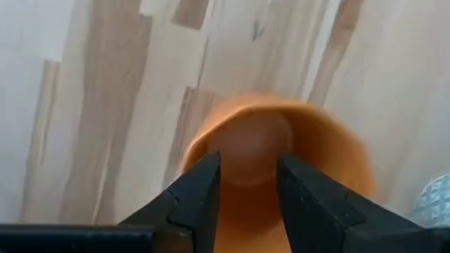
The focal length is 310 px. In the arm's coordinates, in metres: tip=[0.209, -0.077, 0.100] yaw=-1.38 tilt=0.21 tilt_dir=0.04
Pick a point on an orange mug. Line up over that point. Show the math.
Orange mug: pixel (258, 127)
Spot straight below the gripper: (234, 118)
Gap right in the image ≈ 0.017 m
Gap up in the image ≈ -0.006 m
Image right, in the arm's axes = (cos(yaw), sin(yaw)) = (cos(-1.38), sin(-1.38)) = (0.190, -0.982)
Image up, in the arm's axes = (-sin(yaw), cos(yaw)) = (0.982, 0.190)
Move = gap right × image right + gap up × image up = 0.017 × (0.190, -0.982) + (-0.006) × (0.982, 0.190) = (-0.003, -0.018) m
New position = tip + move = (0.209, -0.077) + (-0.003, -0.018) = (0.206, -0.095) m
Distance to move = √((-0.003)² + (-0.018)²) = 0.018 m
Lined up before the move (within 0.02 m)? 0.018 < 0.02, so yes
